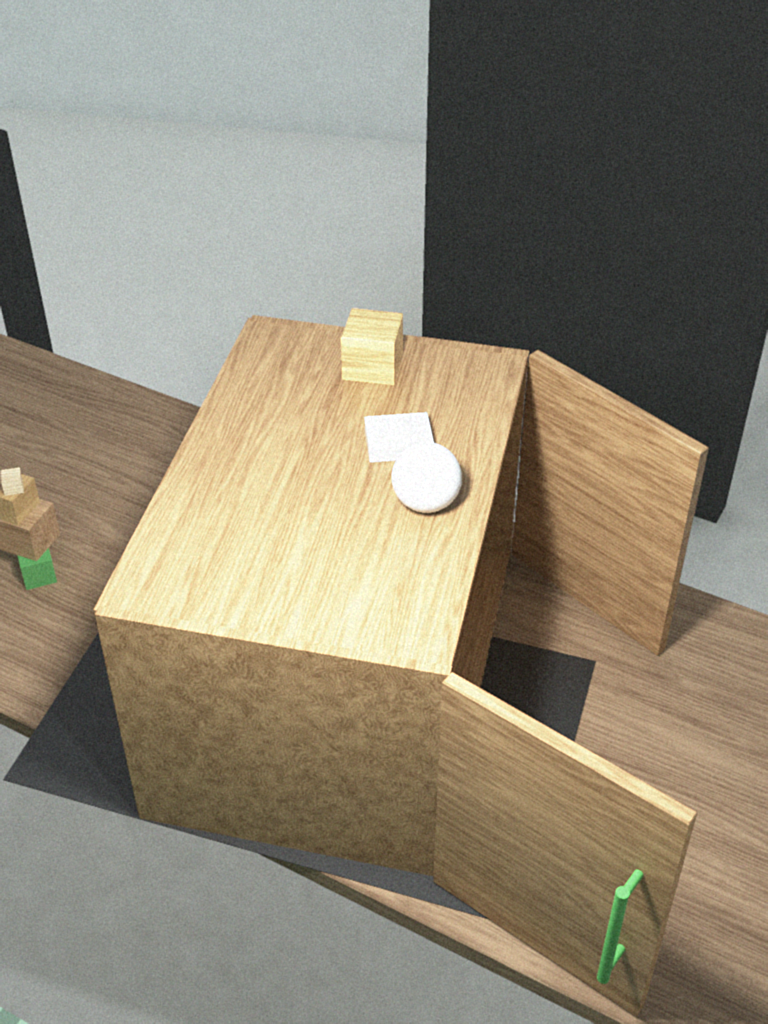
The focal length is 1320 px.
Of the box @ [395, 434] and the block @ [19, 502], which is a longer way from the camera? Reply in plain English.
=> The block is more distant.
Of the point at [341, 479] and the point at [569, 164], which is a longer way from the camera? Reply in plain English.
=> The point at [569, 164] is more distant.
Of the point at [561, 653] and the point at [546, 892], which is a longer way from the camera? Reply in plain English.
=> The point at [561, 653] is more distant.
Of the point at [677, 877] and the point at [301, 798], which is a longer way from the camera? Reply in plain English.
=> The point at [301, 798] is more distant.
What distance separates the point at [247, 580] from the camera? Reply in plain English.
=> Around 1.20 metres.
